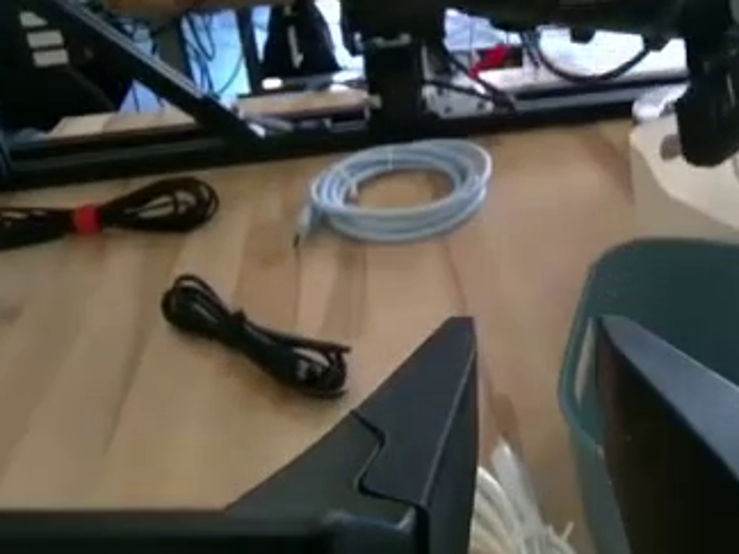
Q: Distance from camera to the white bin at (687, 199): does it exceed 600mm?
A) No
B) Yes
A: A
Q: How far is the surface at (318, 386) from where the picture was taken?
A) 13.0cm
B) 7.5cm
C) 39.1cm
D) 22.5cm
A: C
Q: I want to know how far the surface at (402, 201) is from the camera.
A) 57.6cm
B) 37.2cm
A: A
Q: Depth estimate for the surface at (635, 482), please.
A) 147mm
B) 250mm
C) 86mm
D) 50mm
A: C
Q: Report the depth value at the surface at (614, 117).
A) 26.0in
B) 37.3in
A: A
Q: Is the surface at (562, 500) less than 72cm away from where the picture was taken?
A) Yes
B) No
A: A
